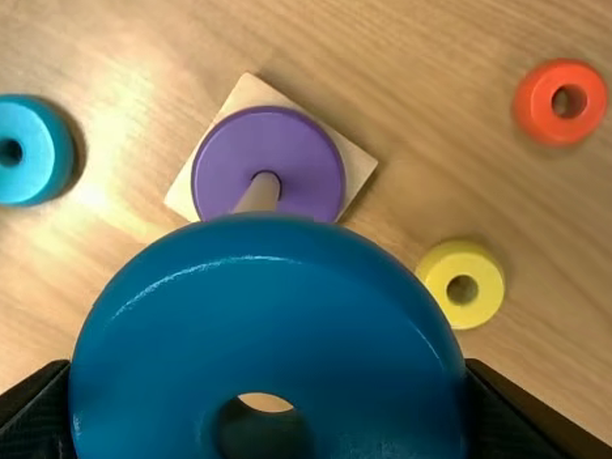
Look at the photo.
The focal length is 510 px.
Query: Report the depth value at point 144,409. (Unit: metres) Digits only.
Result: 0.076
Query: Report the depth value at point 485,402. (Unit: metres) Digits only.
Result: 0.080
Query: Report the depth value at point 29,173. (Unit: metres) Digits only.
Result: 0.265
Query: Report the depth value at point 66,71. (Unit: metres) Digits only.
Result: 0.272
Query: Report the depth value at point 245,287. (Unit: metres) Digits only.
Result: 0.071
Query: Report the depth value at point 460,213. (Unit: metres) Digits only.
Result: 0.292
